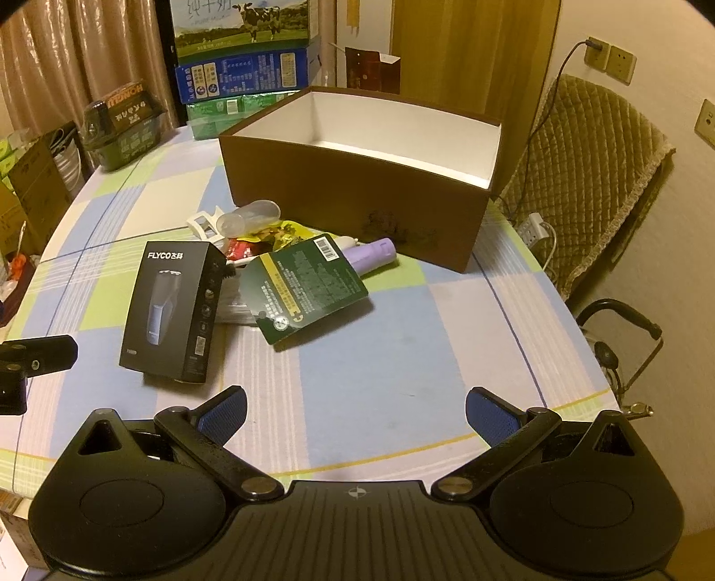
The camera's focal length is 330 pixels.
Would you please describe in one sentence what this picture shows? A black two-jawed gripper faces a table covered with a pastel checked cloth, on which sit a large open brown box, a dark FLYCO box, a green package, a purple cylindrical item and other packaging, with a fabric-covered chair by the wall.
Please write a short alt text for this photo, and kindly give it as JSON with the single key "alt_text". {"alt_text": "A robot gripper over a table with a checked cloth, holding an open brown box, a FLYCO box and assorted packages."}
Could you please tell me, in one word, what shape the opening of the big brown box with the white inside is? Rectangular
farther from camera: the spot at pixel (120, 129) or the point at (581, 219)? The point at (581, 219) is deeper.
Depth-wise, which is further back, the green card pack at pixel (304, 288) or the padded chair at pixel (590, 179)? Farther: the padded chair
